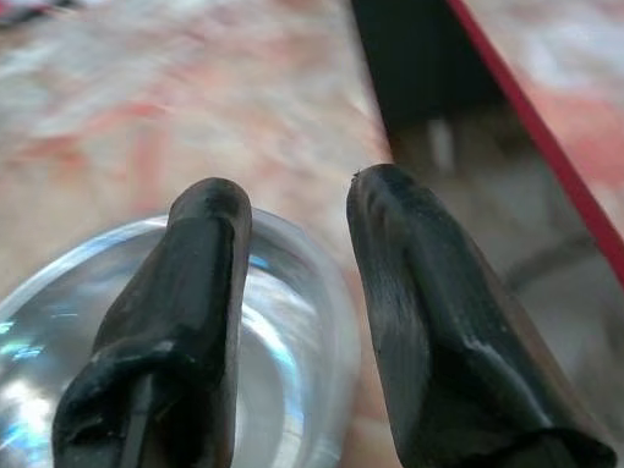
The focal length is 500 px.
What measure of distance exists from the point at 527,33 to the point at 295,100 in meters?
0.16

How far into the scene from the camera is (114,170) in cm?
36.4

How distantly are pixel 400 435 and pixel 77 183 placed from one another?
1.159ft

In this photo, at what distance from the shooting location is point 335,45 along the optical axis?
0.41 meters

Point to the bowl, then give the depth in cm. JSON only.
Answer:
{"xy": [3, 396], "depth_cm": 17.8}

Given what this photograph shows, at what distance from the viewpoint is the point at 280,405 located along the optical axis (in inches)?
6.48

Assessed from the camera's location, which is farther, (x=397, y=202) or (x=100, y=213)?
(x=100, y=213)

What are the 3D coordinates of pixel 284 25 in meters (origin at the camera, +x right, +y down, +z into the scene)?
(-0.027, -0.200, 0.471)

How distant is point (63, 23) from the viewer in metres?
0.80

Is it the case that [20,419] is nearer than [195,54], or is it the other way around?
[20,419]

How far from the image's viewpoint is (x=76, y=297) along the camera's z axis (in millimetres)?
196

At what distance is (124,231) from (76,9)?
80.4 centimetres

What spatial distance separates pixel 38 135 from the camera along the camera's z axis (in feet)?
1.47

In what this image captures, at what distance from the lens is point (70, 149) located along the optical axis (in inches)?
16.01

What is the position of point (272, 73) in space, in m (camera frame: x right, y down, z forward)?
(-0.033, -0.131, 0.402)

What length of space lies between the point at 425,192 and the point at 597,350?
0.92 m

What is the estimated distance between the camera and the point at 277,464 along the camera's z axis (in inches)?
5.82

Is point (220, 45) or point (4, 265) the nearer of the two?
point (4, 265)
